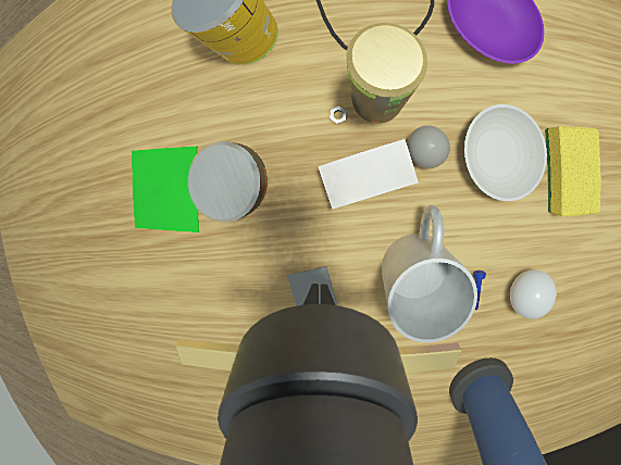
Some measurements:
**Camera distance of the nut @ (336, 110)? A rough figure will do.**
299 mm.

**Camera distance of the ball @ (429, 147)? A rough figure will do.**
260 mm.

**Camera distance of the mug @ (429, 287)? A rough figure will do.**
326 mm.

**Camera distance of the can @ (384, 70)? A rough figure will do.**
170 mm.

